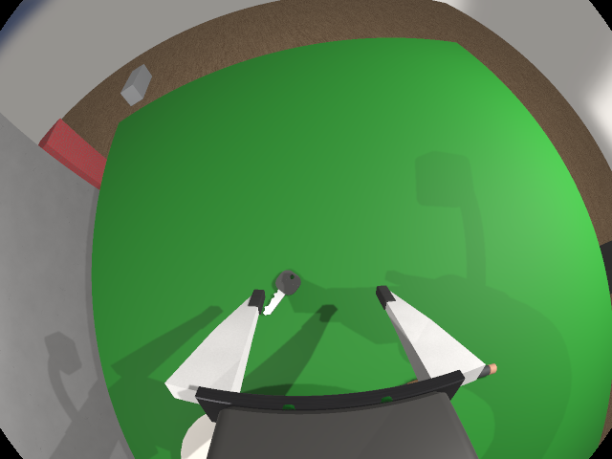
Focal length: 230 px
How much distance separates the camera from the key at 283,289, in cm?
~18.8 centimeters
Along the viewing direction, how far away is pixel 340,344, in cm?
~17.1 centimeters
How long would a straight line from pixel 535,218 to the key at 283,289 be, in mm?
~318 millimeters
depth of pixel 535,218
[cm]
~18.4 centimeters
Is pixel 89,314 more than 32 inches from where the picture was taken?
no
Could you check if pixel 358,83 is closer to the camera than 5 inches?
no
